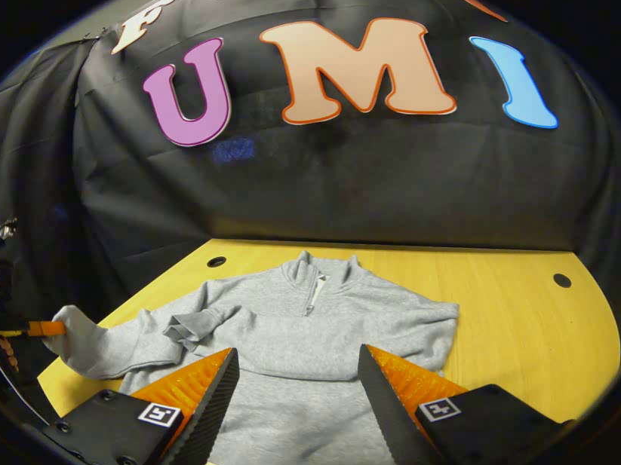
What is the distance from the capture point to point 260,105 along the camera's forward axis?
1.569 ft

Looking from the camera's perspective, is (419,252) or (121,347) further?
(419,252)

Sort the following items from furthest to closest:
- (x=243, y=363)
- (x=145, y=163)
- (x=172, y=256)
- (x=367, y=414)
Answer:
(x=172, y=256), (x=145, y=163), (x=243, y=363), (x=367, y=414)

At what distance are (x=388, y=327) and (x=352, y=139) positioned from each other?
41.4 centimetres

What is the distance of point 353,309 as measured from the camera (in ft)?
1.241

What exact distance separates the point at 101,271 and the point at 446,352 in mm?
1032

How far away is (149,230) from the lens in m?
0.624

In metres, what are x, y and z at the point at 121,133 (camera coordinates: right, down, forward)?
(-0.532, -0.344, 0.484)

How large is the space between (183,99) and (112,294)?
0.831 metres

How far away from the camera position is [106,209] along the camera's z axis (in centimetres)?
55.2

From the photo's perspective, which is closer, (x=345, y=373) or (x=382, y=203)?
(x=345, y=373)

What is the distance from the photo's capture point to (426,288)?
0.409m

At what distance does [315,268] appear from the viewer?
504mm

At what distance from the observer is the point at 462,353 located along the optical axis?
252mm

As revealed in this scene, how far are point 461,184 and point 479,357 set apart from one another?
0.385 m

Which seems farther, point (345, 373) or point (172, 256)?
point (172, 256)

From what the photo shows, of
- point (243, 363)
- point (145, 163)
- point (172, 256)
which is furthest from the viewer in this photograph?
point (172, 256)

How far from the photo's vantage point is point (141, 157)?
0.535 m

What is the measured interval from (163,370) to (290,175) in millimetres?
524

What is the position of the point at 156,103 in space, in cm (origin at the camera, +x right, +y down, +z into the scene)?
(-40.6, -41.2, 47.1)

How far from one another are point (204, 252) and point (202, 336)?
421 millimetres

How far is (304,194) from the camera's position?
1.883ft

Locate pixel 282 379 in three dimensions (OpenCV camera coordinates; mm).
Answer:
(-35, 218, 264)
